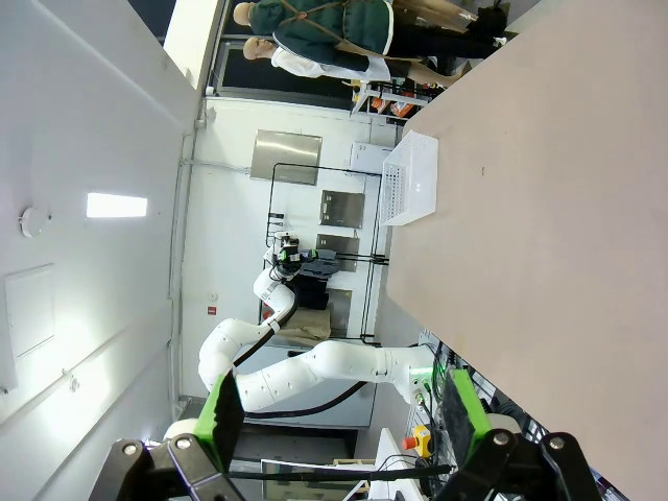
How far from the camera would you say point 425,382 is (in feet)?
3.523

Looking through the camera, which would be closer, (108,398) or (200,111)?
(108,398)

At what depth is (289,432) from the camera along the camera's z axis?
203.75 inches

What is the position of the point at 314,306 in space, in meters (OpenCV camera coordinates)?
(-0.251, 0.447, 4.225)

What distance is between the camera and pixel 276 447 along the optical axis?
15.926ft

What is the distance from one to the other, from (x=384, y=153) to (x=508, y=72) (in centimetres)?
371.2

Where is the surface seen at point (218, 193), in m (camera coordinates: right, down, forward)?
(-1.344, -0.824, 4.120)

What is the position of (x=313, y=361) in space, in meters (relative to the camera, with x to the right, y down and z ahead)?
(-0.065, 0.266, 1.036)

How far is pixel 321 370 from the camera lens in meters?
1.023

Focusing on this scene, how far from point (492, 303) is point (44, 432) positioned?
2427 millimetres

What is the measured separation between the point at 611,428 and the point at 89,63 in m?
2.701

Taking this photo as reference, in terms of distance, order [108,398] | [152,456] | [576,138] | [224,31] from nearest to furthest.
[152,456]
[576,138]
[108,398]
[224,31]

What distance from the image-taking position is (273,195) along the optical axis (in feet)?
13.696

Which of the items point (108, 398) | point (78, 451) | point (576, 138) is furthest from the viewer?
point (108, 398)

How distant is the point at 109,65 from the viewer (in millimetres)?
1948

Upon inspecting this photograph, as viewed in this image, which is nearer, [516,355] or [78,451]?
[516,355]

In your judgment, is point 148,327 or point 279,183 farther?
point 279,183

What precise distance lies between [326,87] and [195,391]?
13.110 feet

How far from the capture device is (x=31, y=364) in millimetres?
1570

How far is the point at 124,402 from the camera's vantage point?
286.4 centimetres

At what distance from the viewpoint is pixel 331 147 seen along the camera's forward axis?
4182mm

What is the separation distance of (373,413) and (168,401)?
242.0 centimetres

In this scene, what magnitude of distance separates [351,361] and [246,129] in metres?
3.717
